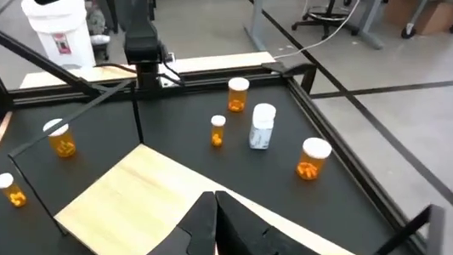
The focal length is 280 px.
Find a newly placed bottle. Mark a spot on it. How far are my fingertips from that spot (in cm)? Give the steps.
Where the fingertips would meet: at (214, 201), depth: about 10.9 cm
Newly placed bottle: at (263, 110), depth: about 52.2 cm
Ahead = object depth - fingertip depth = 52.2 - 10.9 = 41.3 cm
Right of the fingertips: about 13.5 cm
Down from the fingertips: about -10.1 cm
Straight-line distance = sqrt(ahead^2 + right^2 + down^2) = sqrt(41.3^2 + 13.5^2 + (-10.1)^2) = 44.6 cm
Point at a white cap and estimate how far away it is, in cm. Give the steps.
Pixel: (316, 148)
Edge pixels: (302, 148), (331, 148)
Span in the image = 331 - 302 = 29 px
Real span: about 4.7 cm
Depth = focal length * real span / span in the image = 280 * 4.7 / 29 = 45.4 cm
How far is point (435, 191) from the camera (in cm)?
151.8
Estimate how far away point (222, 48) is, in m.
2.86
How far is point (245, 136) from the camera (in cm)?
59.8
